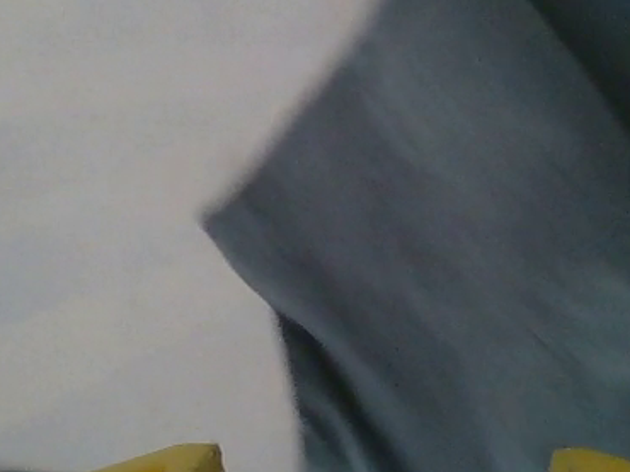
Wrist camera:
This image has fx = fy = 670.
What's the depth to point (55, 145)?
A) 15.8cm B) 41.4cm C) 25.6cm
C) 25.6cm

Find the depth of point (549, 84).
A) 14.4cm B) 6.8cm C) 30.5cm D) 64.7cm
A) 14.4cm

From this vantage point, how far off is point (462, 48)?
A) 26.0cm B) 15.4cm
B) 15.4cm

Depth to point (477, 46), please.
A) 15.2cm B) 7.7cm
A) 15.2cm

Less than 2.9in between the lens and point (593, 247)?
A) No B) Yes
A) No

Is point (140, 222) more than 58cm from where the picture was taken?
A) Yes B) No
B) No

